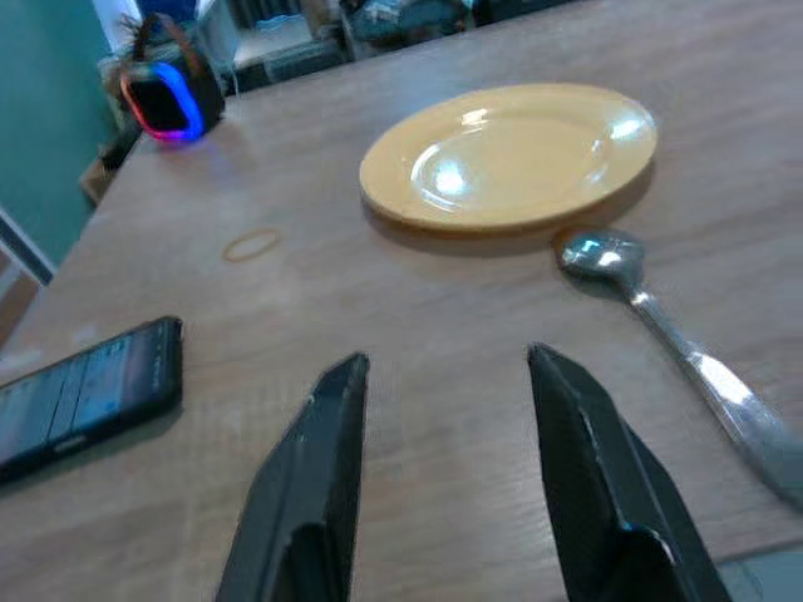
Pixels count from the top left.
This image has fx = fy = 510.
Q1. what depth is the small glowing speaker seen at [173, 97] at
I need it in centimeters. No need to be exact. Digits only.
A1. 58

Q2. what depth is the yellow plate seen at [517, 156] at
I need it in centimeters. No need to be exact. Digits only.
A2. 39

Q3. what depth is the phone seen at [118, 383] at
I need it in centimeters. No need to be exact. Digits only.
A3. 28

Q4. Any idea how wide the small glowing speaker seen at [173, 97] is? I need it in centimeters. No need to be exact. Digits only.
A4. 10

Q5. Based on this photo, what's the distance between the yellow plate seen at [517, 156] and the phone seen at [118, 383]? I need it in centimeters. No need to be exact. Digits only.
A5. 31

